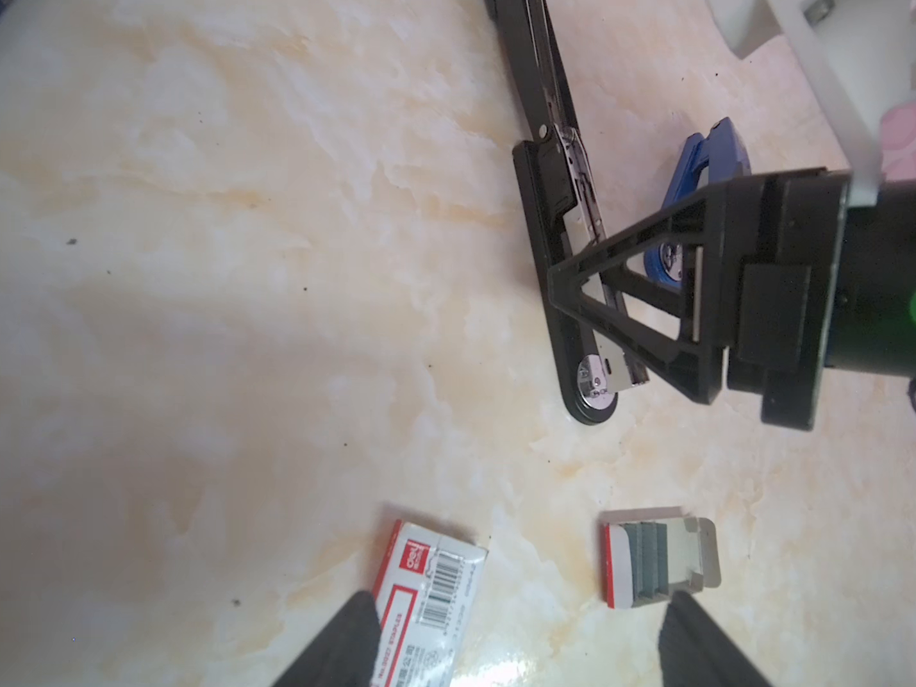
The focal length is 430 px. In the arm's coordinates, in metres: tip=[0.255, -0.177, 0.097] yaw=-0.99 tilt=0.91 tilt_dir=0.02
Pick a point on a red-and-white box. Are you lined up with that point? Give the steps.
Red-and-white box: pixel (425, 587)
Going straight down, the gripper lands at: (391, 569)
Gap right in the image ≈ 0.013 m
Gap up in the image ≈ -0.007 m
Image right, in the arm's axes = (cos(yaw), sin(yaw)) = (cos(-0.99), sin(-0.99)) = (0.549, -0.836)
Image up, in the arm's axes = (-sin(yaw), cos(yaw)) = (0.836, 0.549)
Move = gap right × image right + gap up × image up = 0.013 × (0.549, -0.836) + (-0.007) × (0.836, 0.549) = (0.001, -0.015) m
New position = tip + move = (0.255, -0.177) + (0.001, -0.015) = (0.256, -0.192) m
Distance to move = √(0.001² + (-0.015)²) = 0.015 m
Lined up (within 0.02 m)? 0.015 < 0.02, so yes
